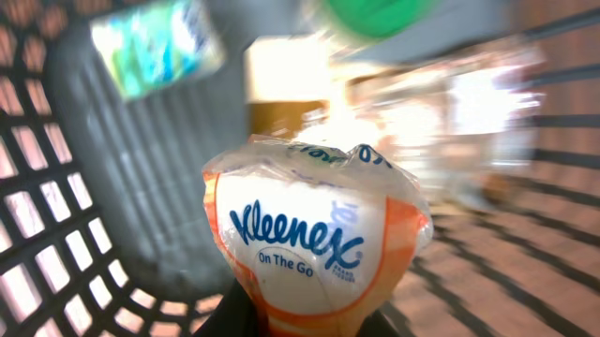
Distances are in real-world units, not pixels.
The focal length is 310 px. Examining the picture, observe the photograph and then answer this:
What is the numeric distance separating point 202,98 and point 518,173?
0.278 m

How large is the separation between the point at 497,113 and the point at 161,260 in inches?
12.00

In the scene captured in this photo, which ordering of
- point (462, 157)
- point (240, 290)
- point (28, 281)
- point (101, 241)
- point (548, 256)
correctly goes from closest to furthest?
1. point (240, 290)
2. point (28, 281)
3. point (548, 256)
4. point (101, 241)
5. point (462, 157)

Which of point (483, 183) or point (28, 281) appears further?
point (483, 183)

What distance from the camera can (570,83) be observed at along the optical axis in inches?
8.78

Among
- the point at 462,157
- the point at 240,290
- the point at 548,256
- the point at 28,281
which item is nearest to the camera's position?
the point at 240,290

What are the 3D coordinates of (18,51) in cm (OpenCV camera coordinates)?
(-17.2, -7.2, 18.3)

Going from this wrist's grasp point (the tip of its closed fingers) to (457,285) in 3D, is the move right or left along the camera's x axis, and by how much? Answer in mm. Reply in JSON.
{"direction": "right", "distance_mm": 103}

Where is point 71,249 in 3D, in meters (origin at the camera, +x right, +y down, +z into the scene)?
(-0.147, 0.051, 0.193)

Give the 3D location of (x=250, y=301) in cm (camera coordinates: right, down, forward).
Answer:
(-1.1, 2.9, 6.7)

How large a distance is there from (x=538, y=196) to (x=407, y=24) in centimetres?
19.2

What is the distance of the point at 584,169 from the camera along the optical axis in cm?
22.8

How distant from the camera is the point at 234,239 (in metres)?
0.070

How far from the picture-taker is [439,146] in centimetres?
24.6

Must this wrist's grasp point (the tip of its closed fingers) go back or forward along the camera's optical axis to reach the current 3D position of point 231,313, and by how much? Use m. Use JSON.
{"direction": "back", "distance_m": 0.034}

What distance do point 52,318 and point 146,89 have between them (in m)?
0.147

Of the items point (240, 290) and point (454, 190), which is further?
point (454, 190)

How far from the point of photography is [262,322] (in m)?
0.065

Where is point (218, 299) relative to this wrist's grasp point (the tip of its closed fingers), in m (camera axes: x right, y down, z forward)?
(-0.068, 0.076, 0.160)

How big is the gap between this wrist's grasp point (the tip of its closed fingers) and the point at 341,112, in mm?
150

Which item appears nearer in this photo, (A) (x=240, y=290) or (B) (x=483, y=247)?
(A) (x=240, y=290)

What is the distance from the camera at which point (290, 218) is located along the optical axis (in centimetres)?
6.4

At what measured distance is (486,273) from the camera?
0.200 metres

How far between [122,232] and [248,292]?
0.219 meters

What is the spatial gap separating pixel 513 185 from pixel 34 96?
37.3cm

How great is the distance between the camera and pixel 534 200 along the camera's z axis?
0.250m

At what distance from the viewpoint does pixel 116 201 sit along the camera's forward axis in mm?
241
